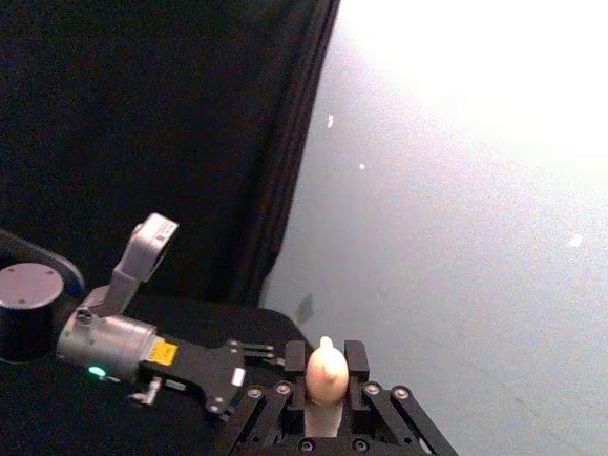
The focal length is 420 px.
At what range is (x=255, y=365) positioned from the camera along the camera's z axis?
1.498ft

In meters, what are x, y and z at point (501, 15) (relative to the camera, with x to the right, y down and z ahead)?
(0.269, -0.290, 0.554)

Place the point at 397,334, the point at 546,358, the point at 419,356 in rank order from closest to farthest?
the point at 546,358
the point at 419,356
the point at 397,334

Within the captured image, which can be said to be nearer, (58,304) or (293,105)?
(58,304)

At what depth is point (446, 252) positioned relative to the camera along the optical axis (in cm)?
57.3

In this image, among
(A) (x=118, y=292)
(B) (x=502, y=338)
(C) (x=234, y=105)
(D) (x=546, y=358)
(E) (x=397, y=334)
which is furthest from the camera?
(C) (x=234, y=105)

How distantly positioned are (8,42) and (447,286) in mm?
836

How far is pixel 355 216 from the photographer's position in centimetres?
78.6

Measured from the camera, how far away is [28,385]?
51.2 cm

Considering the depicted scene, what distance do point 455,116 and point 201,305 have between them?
0.60m

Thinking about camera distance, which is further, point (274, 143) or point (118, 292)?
point (274, 143)

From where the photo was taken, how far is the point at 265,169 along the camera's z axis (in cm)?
103.5

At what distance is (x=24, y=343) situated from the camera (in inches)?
14.92

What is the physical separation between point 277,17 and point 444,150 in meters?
0.58

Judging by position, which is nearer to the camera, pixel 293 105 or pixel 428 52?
pixel 428 52

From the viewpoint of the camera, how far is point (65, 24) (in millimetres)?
753

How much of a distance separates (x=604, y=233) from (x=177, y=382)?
0.44 m

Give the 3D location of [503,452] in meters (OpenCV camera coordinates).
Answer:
(0.219, 0.246, 0.451)

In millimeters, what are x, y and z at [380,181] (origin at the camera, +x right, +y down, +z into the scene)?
(137, -84, 737)

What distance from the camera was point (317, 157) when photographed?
3.171ft

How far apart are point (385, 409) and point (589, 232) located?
389 millimetres

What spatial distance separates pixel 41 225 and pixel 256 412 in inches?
33.97

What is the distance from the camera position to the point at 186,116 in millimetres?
915
